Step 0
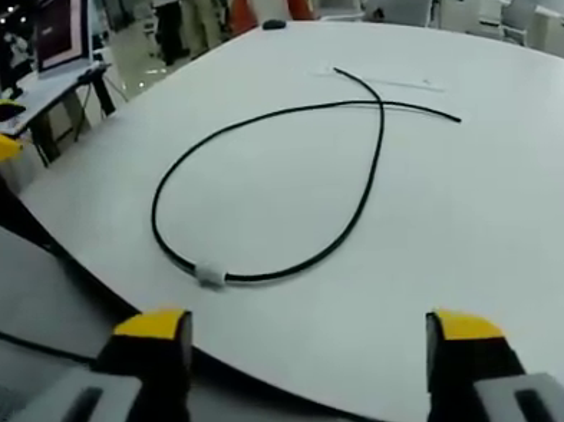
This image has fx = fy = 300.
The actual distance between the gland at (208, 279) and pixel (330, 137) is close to 27.5 cm.
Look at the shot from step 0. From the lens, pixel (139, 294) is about 29.4 cm away.
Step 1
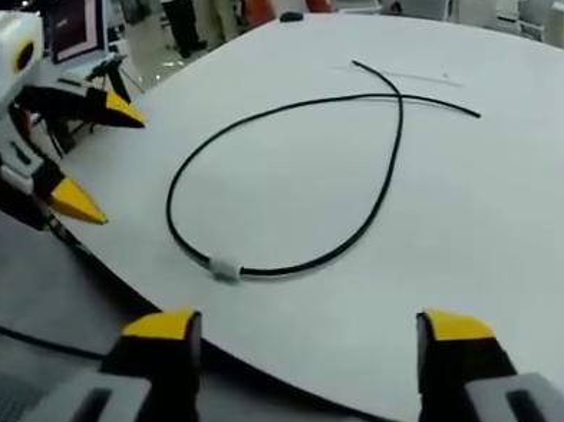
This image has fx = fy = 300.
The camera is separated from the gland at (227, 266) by 28.3 cm.
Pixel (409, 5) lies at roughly 118.2 cm from the camera.
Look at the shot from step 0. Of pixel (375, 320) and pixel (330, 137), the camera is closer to pixel (375, 320).
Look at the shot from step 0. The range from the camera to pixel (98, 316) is 28.1 cm.
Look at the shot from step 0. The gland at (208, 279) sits 28.5 cm from the camera.
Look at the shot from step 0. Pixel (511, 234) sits 26.3 cm from the camera.
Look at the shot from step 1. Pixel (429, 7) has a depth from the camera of 109.8 cm.
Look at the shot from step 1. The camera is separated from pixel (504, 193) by 28.9 cm.
